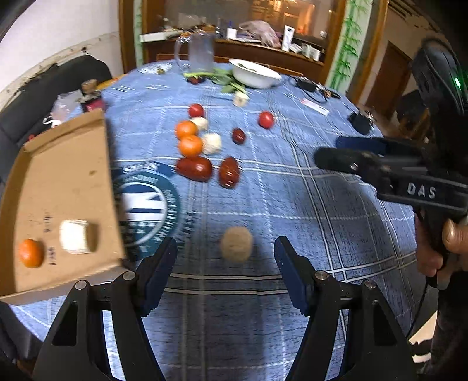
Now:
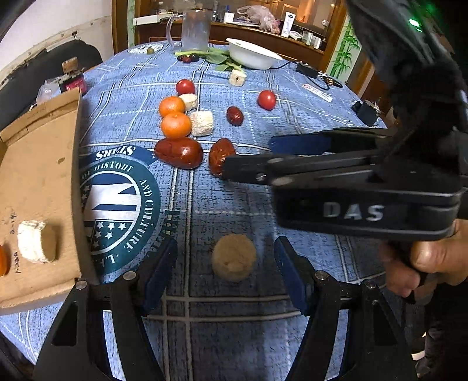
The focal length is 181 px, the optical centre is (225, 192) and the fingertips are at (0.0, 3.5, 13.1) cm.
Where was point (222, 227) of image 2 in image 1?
[228, 224]
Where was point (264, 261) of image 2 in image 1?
[261, 249]
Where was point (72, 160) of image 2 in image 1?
[106, 172]
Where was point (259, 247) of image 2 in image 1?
[257, 239]
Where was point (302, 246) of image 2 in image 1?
[291, 239]
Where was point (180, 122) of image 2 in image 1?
[194, 144]
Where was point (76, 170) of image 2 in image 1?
[110, 181]
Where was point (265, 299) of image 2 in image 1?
[261, 278]
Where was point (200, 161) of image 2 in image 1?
[210, 174]
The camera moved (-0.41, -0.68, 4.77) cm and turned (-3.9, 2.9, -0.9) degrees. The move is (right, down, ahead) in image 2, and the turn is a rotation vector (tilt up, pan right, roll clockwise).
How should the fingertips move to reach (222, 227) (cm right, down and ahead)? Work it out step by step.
Match in image 1: (228, 224)
Lens distortion: small
Corrected for the turn = (228, 224) rotated by (3.9, -2.9, 0.9) degrees = (218, 211)
Disparity in y = 211 - 227 = -16 px
Pixels from centre = 211 - 192 = 19 px
Depth = (focal length × move down - pixels from centre × move ahead) / disparity = (181 × (-0.68) - 19 × 4.77) / (-16) = (-123.08 - 90.63) / (-16) = -213.71 / (-16) = 13.4 cm
Right of the camera = (x - centre x) × depth / focal length = (222 - 225) × 13.4 / 181 = -0.2 cm
Down from the camera = (y - centre y) × depth / focal length = (227 - 192) × 13.4 / 181 = 2.6 cm
Offset = (right, down, depth) - fingertips = (-0.2, 2.6, 13.4) - (0.0, 3.5, 13.1) = (-0.2, -0.9, 0.3) cm
Between the fingers? maybe
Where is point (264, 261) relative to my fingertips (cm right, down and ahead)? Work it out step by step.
Match in image 1: (261, 249)
Lens distortion: small
Corrected for the turn = (261, 249) rotated by (3.9, -2.9, 0.9) degrees = (250, 236)
Disparity in y = 236 - 261 = -25 px
Pixels from centre = 236 - 192 = 44 px
Depth = (focal length × move down - pixels from centre × move ahead) / disparity = (181 × (-0.68) - 44 × 4.77) / (-25) = (-123.08 - 209.88) / (-25) = -332.96 / (-25) = 13.3 cm
Right of the camera ≈ 3.1 cm
Down from the camera ≈ 5.4 cm
Offset = (right, down, depth) - fingertips = (3.1, 5.4, 13.3) - (0.0, 3.5, 13.1) = (3.1, 1.9, 0.2) cm
Between the fingers? no
